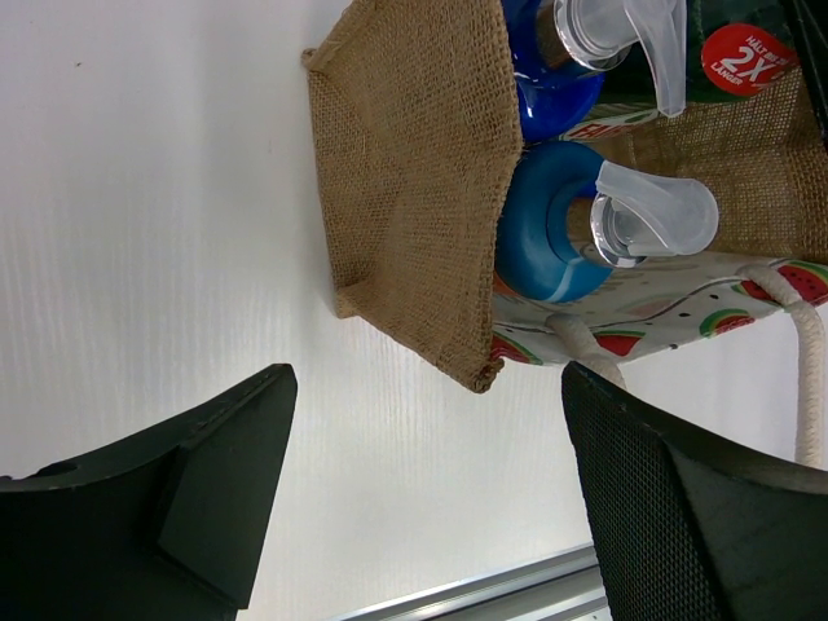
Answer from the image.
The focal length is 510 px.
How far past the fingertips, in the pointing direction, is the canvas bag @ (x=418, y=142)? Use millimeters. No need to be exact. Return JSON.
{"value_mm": 91}
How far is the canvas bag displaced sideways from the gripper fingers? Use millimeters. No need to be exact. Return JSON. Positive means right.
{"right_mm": -3}
